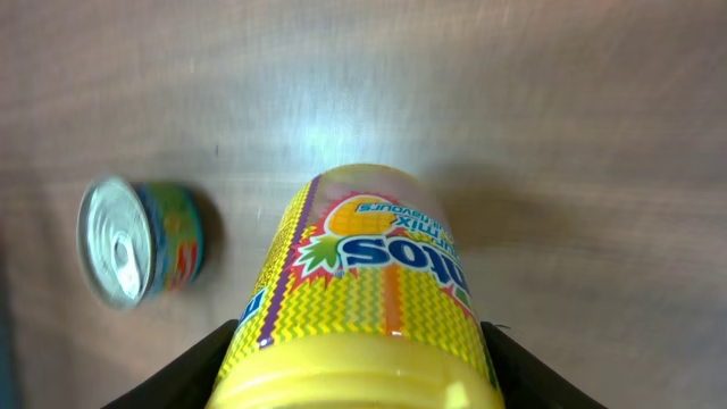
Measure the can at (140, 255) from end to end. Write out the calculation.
True span ≈ 6.4 cm
Endpoints: (140, 183), (140, 301)
Span in pixels = 301 - 183 = 118 px
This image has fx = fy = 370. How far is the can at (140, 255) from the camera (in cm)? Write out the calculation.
Distance = focal length × true span / span in pixels = 370 × 6.4 / 118 = 20.1 cm
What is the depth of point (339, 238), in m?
0.08
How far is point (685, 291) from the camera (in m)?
0.11
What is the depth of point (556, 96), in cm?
12.7
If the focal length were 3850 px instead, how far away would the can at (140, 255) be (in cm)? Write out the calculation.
Distance = focal length × true span / span in pixels = 3850 × 6.4 / 118 = 208.8 cm
